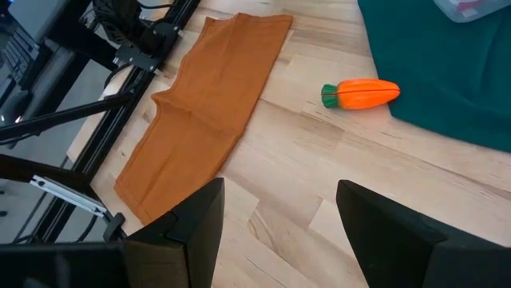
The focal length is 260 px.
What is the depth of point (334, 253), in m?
0.30
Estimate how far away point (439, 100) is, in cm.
29.0
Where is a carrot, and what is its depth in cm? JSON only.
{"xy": [363, 94], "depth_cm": 31.4}
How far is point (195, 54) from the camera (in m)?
0.55
